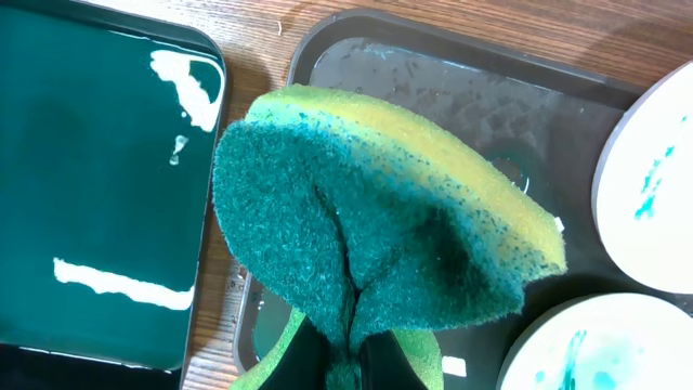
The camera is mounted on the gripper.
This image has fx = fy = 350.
What is the distance between the camera and the large tray at <434, 88>?
Answer:
Approximately 24.8 centimetres.
Give me the depth of pixel <66, 130>.
Answer:
Approximately 24.7 centimetres.
What's the camera depth reading for pixel <617, 256>?
Answer:
Approximately 25.8 centimetres.
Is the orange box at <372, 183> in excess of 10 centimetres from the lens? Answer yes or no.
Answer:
Orange box not visible.
